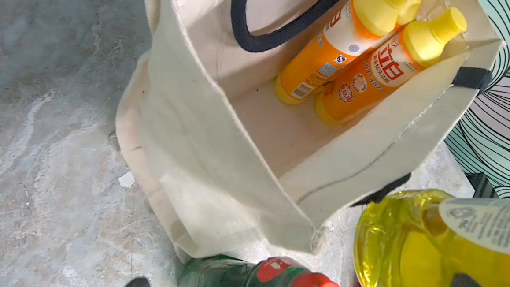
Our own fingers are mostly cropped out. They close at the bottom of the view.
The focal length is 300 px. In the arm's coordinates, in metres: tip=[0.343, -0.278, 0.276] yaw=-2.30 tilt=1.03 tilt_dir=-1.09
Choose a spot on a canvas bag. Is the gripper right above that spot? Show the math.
Canvas bag: pixel (245, 173)
Going straight down, the gripper lands at: (166, 277)
Offset right in the picture ≈ -0.005 m (measured parallel to the ground, though from here the point appears right of the landing spot)
Offset up in the picture ≈ 0.046 m
Picture right, in the arm's axes = (cos(yaw), sin(yaw)) = (cos(-2.30), sin(-2.30)) = (-0.666, -0.746)
Picture up, in the arm's axes = (-sin(yaw), cos(yaw)) = (0.746, -0.666)
Move = offset right × picture right + offset up × picture up = -0.005 × (-0.666, -0.746) + 0.046 × (0.746, -0.666) = (0.038, -0.027) m
Goal = tip + move = (0.343, -0.278) + (0.038, -0.027) = (0.381, -0.305) m
Length of the move = √(0.038² + (-0.027)²) = 0.047 m
Lined up (within 0.02 m)? 0.047 ≥ 0.02, so no
